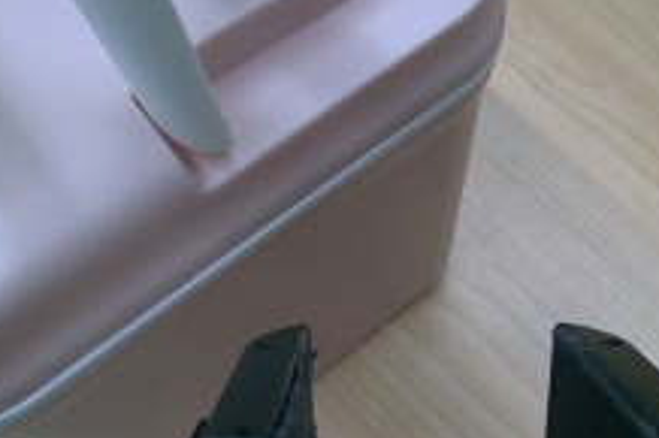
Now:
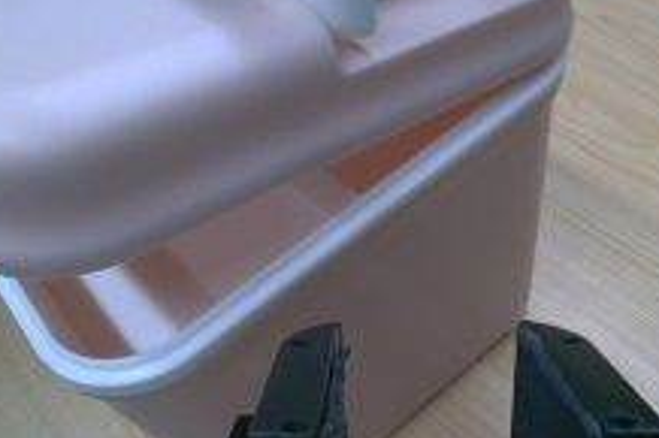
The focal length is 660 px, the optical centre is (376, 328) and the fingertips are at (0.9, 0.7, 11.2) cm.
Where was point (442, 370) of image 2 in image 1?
[353, 333]
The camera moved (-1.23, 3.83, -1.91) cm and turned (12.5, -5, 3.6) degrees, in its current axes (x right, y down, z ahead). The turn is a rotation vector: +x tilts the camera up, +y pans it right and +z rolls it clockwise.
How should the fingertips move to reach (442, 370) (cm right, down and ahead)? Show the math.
Match in image 1: (353, 333)
Lens distortion: small
With the camera's turn undone = (353, 333) rotated by (-12.5, 5, -3.6) degrees = (416, 479)
Parallax in y = 479 − 370 = 109 px
Pixels from centre = 479 − 328 = 151 px
Depth = (focal length × move down − pixels from centre × move ahead) ÷ parallax = (660 × 3.83 − 151 × (-1.91)) ÷ 109 = (2527.8 − (-288.41)) ÷ 109 = 2816.21 ÷ 109 = 25.8 cm
Right of the camera = (x − centre x) × depth ÷ focal length = (442 − 376) × 25.8 ÷ 660 = 2.6 cm
Down from the camera = (y − centre y) × depth ÷ focal length = (370 − 328) × 25.8 ÷ 660 = 1.6 cm
Offset = (right, down, depth) − fingertips = (2.6, 1.6, 25.8) − (0.9, 0.7, 11.2) = (1.7, 0.9, 14.6) cm
If I closed now, would that point be between the fingertips? no
